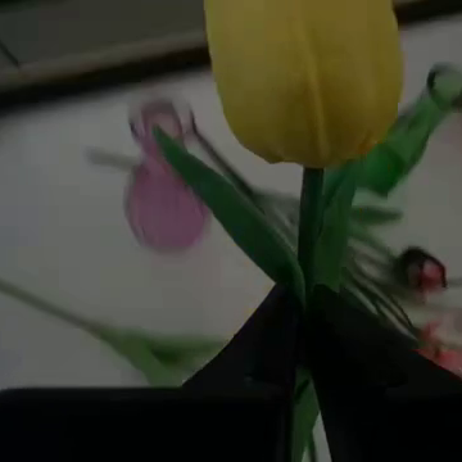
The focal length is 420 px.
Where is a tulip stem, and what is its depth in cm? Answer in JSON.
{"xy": [308, 238], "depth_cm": 10.8}
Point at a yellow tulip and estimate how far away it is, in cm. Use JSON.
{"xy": [306, 53], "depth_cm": 7.4}
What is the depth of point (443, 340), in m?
0.376
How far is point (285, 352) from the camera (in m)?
0.069
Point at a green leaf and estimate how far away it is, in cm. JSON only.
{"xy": [248, 229], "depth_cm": 10.6}
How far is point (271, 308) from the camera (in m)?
0.089
